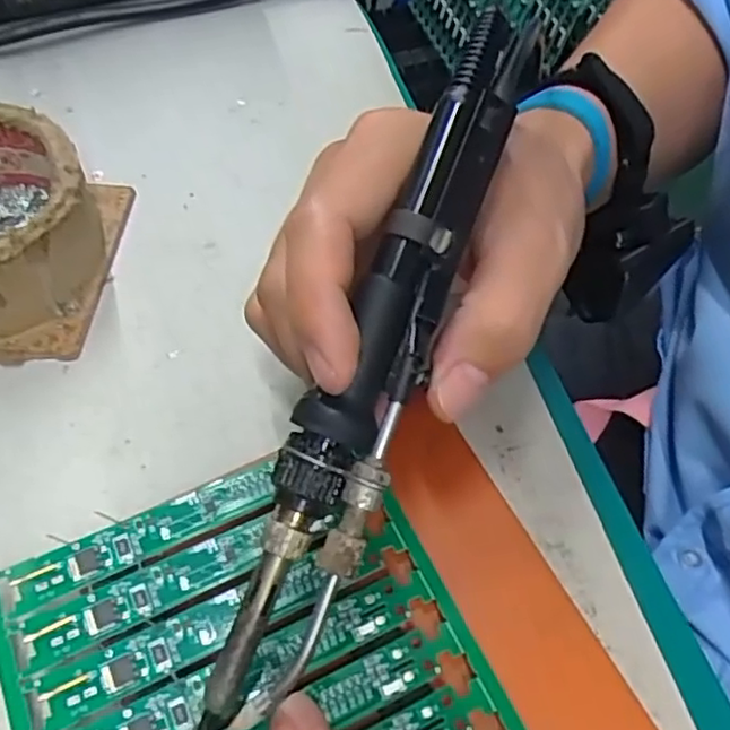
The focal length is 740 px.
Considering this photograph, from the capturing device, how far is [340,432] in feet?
0.636

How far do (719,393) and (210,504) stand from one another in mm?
262

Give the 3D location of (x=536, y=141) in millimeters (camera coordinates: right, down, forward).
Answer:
(57, -74, 247)

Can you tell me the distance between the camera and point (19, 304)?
0.859 feet

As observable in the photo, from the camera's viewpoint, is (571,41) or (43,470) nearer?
(43,470)

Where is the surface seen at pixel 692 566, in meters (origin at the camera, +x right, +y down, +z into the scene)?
(0.170, 0.105, 0.390)

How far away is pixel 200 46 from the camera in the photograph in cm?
37.3

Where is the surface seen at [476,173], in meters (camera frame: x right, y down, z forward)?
(0.031, -0.053, 0.206)

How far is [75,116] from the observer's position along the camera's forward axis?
33.9cm

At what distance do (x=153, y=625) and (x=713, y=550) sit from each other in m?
0.293

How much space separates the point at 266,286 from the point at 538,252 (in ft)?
0.263

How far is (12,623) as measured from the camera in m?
0.210

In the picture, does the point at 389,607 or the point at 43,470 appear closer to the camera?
the point at 389,607

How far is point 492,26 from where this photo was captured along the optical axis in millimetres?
678

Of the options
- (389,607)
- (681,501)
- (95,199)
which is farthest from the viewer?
(681,501)

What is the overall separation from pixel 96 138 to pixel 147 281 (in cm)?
8.5

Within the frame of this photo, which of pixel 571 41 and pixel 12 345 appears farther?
pixel 571 41

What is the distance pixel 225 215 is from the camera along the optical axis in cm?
31.3

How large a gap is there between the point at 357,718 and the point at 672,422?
0.895 ft

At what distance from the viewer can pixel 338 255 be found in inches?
7.58

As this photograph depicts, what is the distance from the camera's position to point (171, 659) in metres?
0.208

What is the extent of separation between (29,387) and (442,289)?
158 millimetres

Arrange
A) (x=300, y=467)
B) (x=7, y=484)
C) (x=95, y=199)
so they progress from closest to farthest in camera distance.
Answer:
(x=300, y=467) → (x=7, y=484) → (x=95, y=199)
